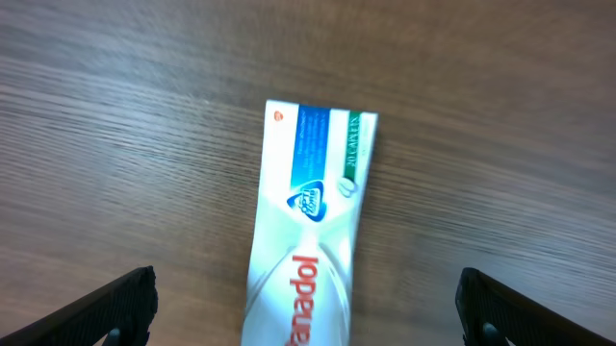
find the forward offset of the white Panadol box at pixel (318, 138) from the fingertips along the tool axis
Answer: 2.5in
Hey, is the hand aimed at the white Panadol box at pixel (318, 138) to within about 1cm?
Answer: nope
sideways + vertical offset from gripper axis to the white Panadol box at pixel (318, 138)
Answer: right by 0.2in, then up by 0.9in
